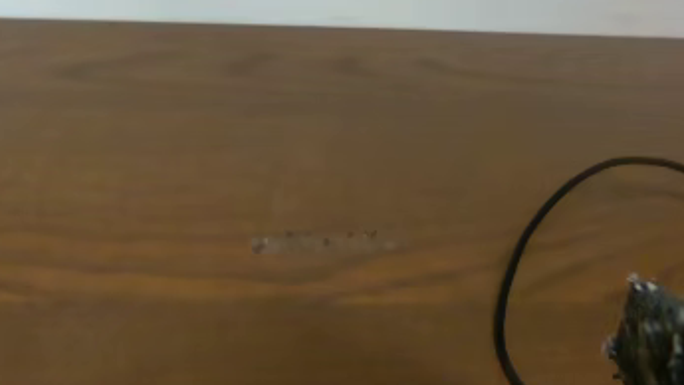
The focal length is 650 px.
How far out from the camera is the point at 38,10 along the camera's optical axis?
547mm

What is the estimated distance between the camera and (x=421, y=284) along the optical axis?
348mm

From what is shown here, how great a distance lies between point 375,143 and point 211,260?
0.16 meters

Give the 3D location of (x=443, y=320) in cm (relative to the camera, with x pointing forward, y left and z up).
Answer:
(33.1, -4.9, -6.2)

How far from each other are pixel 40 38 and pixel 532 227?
420 millimetres

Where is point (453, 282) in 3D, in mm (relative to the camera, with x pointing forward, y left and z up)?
(352, -57, -47)

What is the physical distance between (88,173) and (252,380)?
179mm

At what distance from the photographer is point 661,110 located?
53.3 centimetres

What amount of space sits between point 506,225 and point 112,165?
9.64 inches

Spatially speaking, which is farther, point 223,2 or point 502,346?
point 223,2

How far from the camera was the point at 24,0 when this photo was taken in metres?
0.54

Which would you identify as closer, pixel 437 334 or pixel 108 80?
pixel 437 334

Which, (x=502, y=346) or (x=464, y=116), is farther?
(x=464, y=116)

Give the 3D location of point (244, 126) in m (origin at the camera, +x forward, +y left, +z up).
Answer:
(0.449, 0.069, 0.047)

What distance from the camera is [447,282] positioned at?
352 millimetres

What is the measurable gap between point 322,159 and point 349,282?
0.11 meters

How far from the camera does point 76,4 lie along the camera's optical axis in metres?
0.55

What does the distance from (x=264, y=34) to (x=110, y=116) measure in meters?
0.19

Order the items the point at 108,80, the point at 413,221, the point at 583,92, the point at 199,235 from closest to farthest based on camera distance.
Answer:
the point at 199,235 < the point at 413,221 < the point at 108,80 < the point at 583,92

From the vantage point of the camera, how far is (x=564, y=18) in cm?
61.5

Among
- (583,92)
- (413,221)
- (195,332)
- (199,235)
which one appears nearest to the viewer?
(195,332)

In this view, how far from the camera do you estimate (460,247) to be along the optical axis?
37.6cm

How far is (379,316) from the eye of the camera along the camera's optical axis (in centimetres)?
32.7
